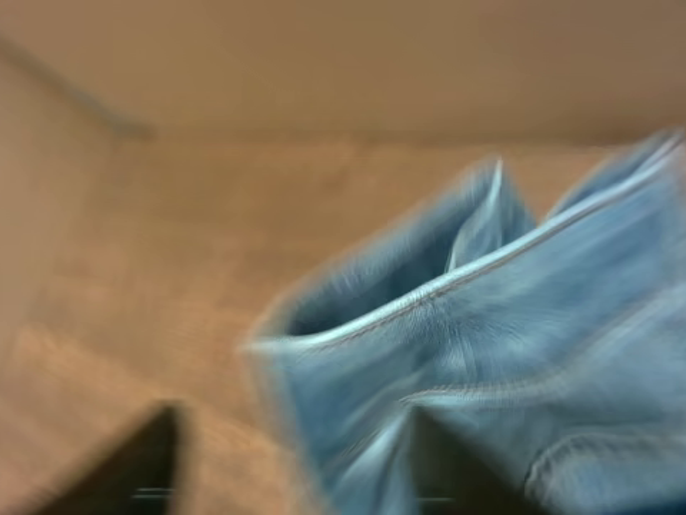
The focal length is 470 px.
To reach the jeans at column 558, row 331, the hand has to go right.
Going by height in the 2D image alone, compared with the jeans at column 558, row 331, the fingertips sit lower.
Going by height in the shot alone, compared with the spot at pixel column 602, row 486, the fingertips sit higher.
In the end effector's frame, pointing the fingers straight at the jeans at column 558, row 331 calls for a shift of 8.3 in to the right and 5.4 in down.
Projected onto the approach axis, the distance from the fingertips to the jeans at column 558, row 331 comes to 9.4 in.
